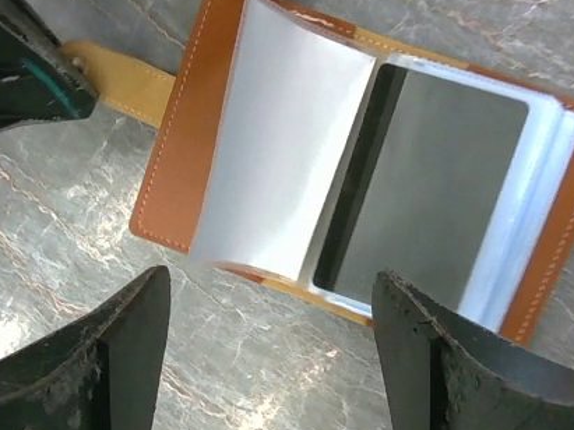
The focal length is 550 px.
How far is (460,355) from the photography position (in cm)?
8.6

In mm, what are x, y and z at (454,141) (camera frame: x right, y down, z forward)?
(60, -26, 196)

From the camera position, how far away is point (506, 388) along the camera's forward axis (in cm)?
6.9

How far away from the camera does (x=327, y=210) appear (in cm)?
20.6

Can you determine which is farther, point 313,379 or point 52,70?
point 313,379

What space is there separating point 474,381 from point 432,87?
5.47 inches

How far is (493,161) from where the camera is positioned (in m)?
0.195

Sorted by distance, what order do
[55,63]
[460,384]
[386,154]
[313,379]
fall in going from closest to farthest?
[460,384] < [55,63] < [386,154] < [313,379]

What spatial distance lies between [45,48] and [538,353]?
205mm

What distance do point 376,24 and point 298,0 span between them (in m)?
0.031

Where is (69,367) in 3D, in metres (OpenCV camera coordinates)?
(-0.033, 0.023, 0.081)

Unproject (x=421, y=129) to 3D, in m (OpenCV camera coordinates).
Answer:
(0.048, -0.031, 0.197)

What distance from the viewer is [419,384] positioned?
10.3 cm

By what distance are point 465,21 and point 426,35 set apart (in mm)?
15

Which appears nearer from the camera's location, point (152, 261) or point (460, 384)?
point (460, 384)

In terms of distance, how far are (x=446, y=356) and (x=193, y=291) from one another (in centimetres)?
15.3

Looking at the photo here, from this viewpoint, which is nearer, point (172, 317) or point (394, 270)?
point (394, 270)

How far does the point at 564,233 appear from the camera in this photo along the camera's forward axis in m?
0.197

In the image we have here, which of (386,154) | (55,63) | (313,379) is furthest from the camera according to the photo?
(313,379)

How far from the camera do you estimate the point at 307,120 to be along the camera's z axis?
20.4 cm

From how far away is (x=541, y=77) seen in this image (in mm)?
199

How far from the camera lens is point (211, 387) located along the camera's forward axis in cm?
22.9
